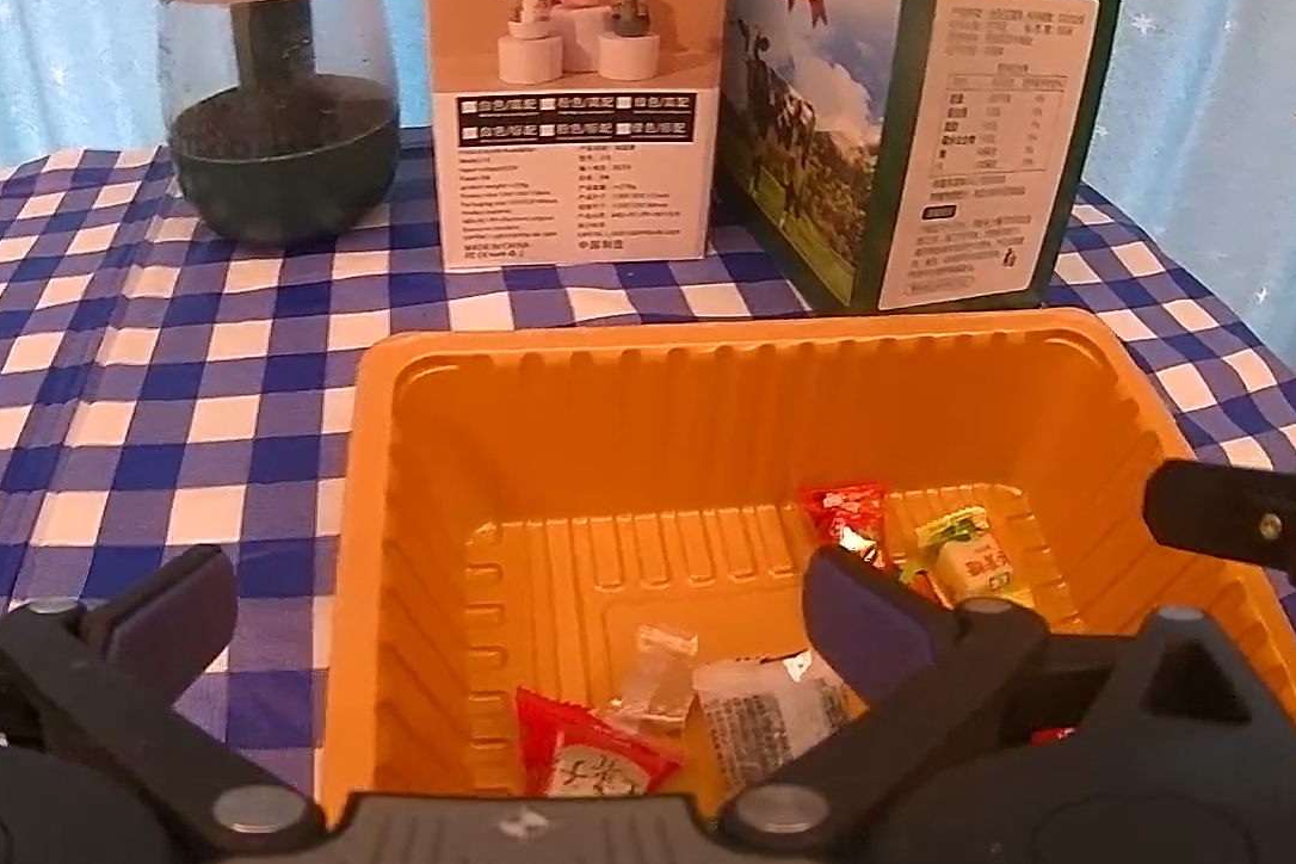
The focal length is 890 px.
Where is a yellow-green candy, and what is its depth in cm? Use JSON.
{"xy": [970, 562], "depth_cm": 27.7}
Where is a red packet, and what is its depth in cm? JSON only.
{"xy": [588, 759], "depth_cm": 21.5}
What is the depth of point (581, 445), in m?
0.299
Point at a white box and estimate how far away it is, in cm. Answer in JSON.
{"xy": [576, 85], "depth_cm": 39.6}
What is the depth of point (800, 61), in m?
0.383
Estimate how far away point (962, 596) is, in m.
0.271
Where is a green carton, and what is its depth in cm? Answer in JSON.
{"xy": [917, 85], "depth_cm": 32.1}
